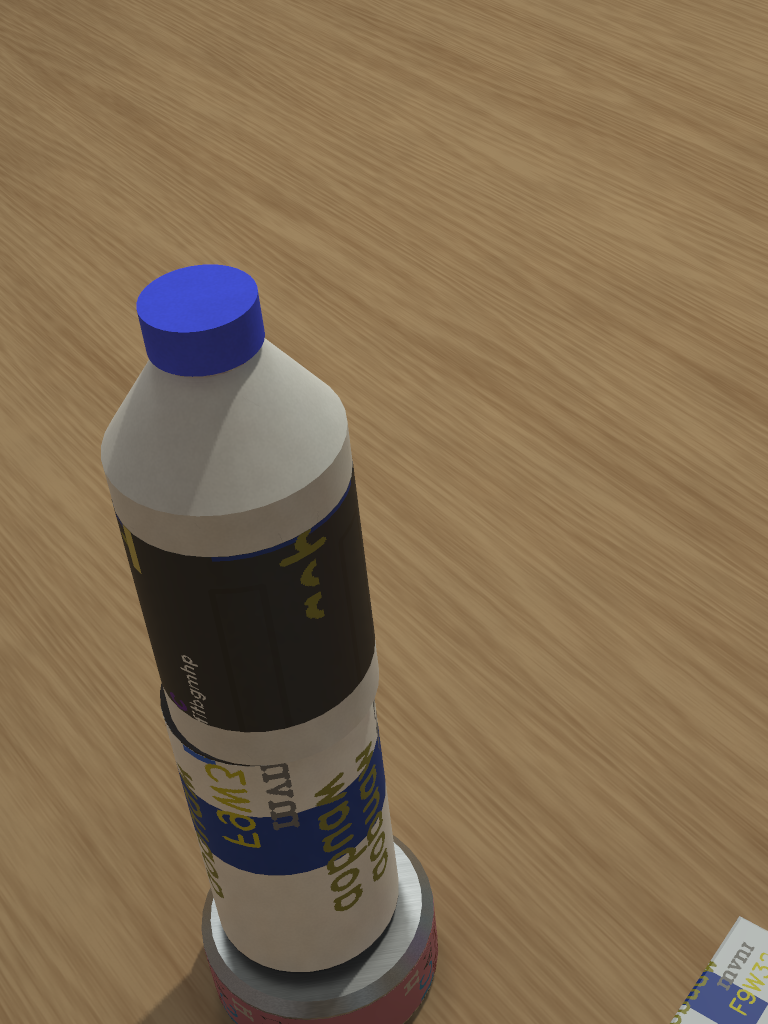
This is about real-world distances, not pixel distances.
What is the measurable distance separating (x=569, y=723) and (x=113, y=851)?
0.20 meters

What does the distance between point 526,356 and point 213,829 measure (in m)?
0.44

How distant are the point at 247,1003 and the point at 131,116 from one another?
77.1cm

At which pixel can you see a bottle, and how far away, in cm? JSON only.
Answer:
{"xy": [241, 527], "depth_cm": 36.9}

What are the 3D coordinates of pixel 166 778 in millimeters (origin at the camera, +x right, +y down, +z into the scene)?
(-93, 114, 630)

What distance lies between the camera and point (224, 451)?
1.194 feet

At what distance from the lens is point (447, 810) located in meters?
0.60

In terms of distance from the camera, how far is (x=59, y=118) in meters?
1.12

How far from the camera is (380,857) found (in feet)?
1.63

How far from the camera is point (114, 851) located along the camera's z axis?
604 millimetres

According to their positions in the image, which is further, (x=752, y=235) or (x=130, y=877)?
(x=752, y=235)

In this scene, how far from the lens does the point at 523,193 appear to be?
974mm

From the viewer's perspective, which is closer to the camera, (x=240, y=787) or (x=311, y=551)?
(x=311, y=551)

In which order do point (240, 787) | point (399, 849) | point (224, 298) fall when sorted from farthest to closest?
1. point (399, 849)
2. point (240, 787)
3. point (224, 298)

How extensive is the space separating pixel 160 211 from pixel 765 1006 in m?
0.79

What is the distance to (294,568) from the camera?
1.259ft

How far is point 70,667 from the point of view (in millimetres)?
684

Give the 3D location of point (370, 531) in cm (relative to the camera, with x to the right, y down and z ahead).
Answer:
(-0.7, 1.0, 73.7)
